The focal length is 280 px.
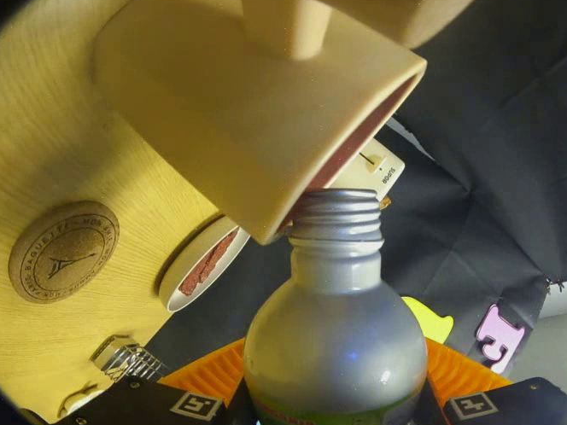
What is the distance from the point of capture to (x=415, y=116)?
825 mm

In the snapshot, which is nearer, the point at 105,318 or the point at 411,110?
the point at 105,318

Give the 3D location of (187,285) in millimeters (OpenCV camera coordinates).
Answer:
(-117, 96, 310)

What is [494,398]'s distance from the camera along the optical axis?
48mm

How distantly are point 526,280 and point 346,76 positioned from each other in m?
1.364

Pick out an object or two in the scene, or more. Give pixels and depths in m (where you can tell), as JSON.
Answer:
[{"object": "wooden table", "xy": [26, 135]}, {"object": "round cork coaster", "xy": [64, 251]}, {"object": "silver bottle", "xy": [334, 332], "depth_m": 0.071}, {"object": "small white dish", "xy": [203, 264]}, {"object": "cream cup", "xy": [244, 97], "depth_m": 0.053}]

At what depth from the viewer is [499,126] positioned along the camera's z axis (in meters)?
0.659

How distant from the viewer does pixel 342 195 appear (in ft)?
0.254

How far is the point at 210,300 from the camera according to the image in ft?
2.001

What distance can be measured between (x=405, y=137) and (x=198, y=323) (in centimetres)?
93.3

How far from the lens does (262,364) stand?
77 millimetres

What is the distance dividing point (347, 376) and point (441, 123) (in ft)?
3.148

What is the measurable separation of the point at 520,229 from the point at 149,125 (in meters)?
1.243

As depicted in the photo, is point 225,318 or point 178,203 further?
point 225,318

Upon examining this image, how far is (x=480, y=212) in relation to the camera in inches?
34.43

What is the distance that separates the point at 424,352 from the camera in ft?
0.251

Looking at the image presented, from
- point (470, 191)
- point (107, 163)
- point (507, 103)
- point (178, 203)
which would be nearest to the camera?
point (107, 163)

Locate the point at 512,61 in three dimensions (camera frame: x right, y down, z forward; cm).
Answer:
(63.6, -53.7, 49.1)
